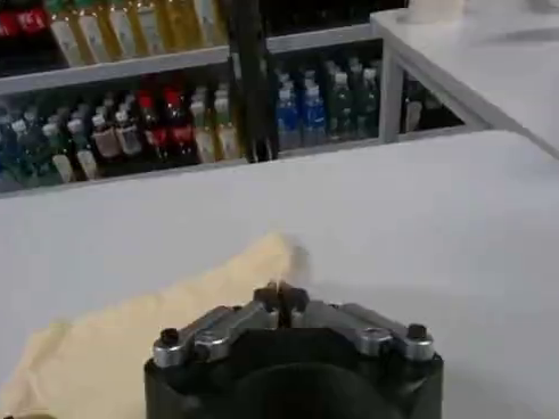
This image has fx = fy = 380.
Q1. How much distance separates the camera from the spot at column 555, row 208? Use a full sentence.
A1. The spot at column 555, row 208 appears at a camera distance of 10.4 in.

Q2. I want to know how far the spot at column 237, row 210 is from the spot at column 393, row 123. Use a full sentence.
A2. The direct distance between the spot at column 237, row 210 and the spot at column 393, row 123 works out to 28.8 in.

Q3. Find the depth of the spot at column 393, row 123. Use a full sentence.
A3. The camera depth at the spot at column 393, row 123 is 36.4 in.

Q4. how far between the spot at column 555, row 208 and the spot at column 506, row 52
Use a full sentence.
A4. A straight line from the spot at column 555, row 208 to the spot at column 506, row 52 would be 14.6 in long.

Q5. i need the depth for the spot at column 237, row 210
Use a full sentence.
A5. Seen from the camera, the spot at column 237, row 210 lies at a depth of 11.7 in.

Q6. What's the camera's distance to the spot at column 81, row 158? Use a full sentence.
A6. The photo places the spot at column 81, row 158 at a depth of 43.3 in.

